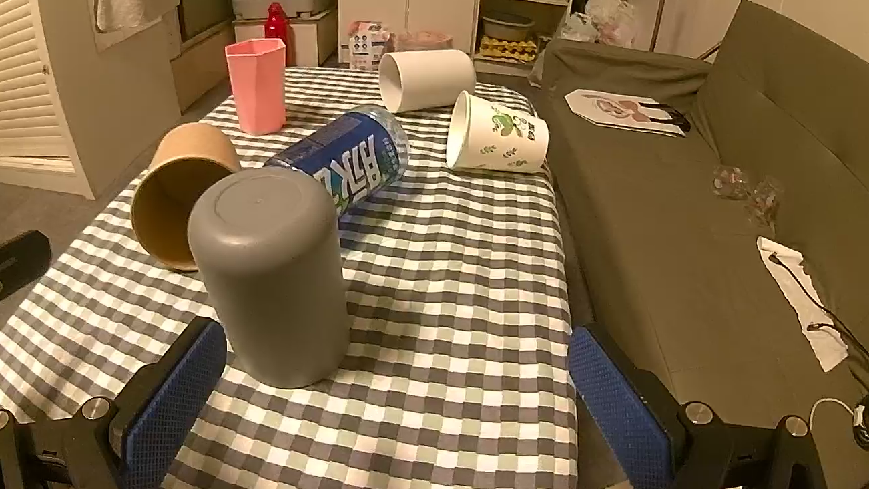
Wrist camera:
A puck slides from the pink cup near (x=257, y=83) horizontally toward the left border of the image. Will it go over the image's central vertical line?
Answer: no
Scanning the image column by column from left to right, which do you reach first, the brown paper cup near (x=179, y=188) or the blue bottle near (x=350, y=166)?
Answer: the brown paper cup
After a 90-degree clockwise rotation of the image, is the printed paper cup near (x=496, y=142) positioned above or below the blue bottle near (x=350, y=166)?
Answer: below
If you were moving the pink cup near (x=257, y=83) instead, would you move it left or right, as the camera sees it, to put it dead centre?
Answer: right
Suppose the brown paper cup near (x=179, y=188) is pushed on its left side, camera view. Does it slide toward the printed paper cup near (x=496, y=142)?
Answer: yes
